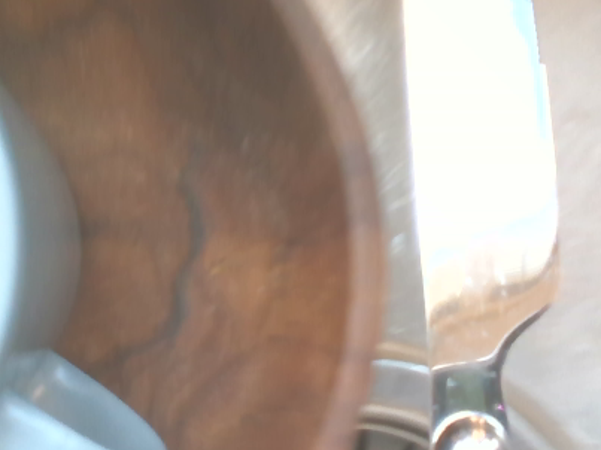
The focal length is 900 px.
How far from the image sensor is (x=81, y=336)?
20.0 cm

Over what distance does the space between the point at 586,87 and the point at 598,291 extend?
0.046 metres

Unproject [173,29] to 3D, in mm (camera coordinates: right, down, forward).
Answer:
(-26, -41, 188)

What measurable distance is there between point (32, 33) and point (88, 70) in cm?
1.4

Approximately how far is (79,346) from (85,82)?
5.8cm

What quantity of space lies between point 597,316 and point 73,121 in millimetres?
125

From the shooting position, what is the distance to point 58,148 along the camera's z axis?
7.90 inches

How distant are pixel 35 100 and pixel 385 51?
80mm

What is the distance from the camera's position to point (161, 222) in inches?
7.87

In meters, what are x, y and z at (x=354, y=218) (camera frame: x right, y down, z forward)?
(0.010, -0.001, 0.163)

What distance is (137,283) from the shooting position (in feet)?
0.657

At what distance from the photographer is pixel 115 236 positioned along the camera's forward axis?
20.1 centimetres

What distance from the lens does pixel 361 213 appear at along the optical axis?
6.41 inches

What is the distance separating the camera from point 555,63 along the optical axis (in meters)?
0.208

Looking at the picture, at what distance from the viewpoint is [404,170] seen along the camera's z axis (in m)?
0.208

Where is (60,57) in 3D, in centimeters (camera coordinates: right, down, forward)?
(-5.3, -3.7, 19.9)

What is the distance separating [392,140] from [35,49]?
0.082 m

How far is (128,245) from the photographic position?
7.90 inches
